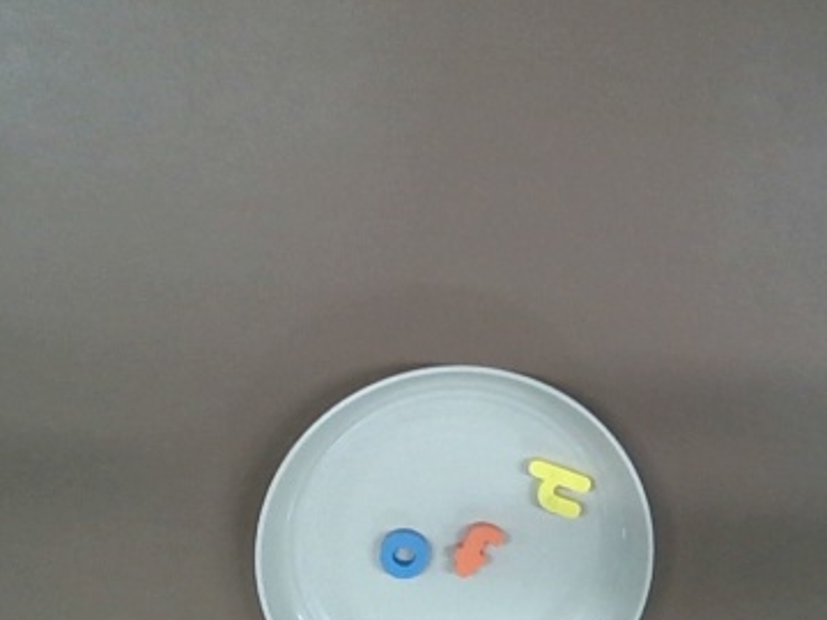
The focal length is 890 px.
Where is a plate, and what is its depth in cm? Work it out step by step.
Position in the image: (458, 533)
Opposite edges: (256, 553), (651, 553)
Size in pixels = 651 - 256 = 395 px
Real size ~ 19.7 cm
Distance from the camera = focal length * real size / size in pixels = 890 * 19.7 / 395 = 44.4 cm
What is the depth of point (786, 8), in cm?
43.6
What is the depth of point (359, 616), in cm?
46.2
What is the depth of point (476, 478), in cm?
45.6
